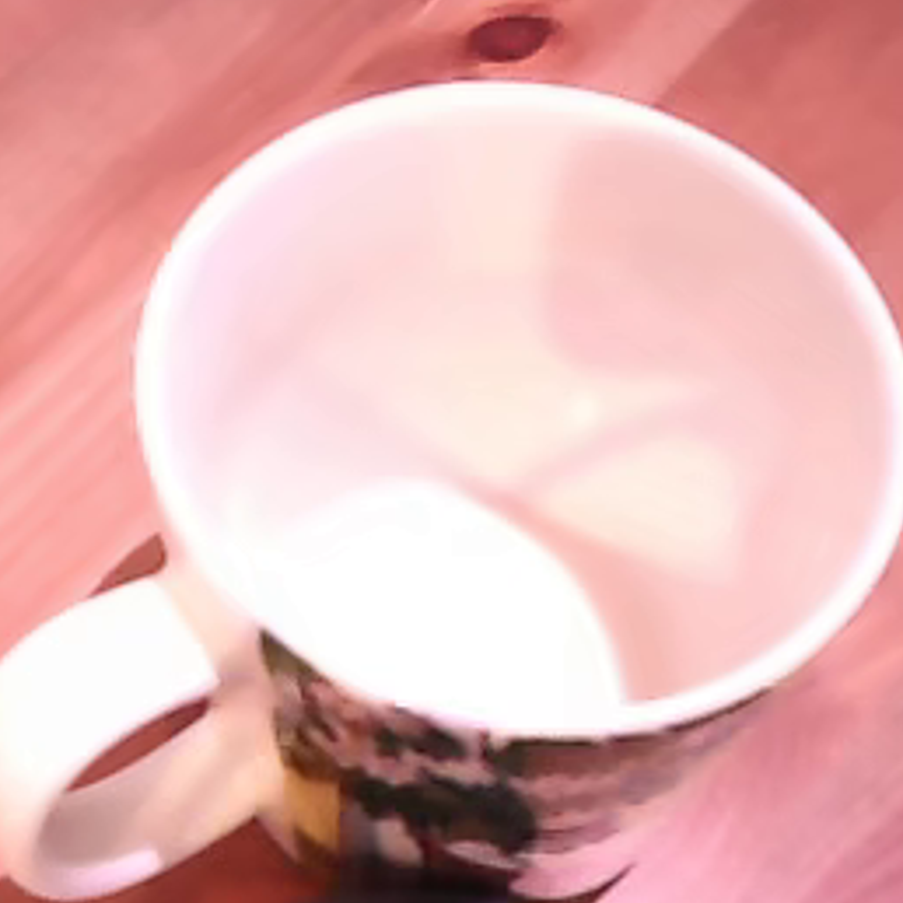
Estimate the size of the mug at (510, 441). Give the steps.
True span ≈ 10.0 cm
Edges: (326, 869), (653, 110)
Span in pixels = √((653 − 326)² + (869 − 110)²) = 826 px
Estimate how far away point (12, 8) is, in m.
0.293
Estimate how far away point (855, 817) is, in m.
0.232
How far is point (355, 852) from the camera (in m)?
0.195
